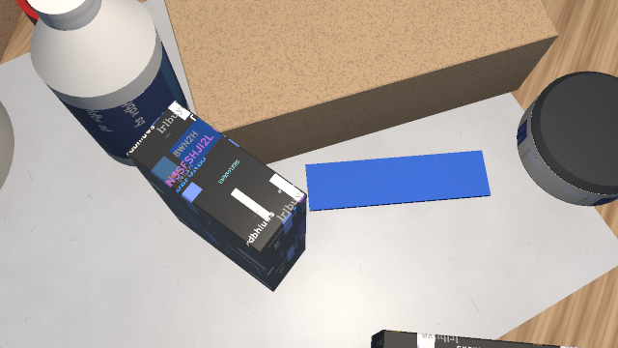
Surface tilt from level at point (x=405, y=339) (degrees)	0°
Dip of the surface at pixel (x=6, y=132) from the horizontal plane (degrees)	89°
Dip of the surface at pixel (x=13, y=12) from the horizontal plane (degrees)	90°
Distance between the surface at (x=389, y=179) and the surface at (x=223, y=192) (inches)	6in
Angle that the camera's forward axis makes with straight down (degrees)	19°
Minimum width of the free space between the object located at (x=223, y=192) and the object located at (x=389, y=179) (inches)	1in
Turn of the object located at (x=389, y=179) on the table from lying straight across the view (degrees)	5°
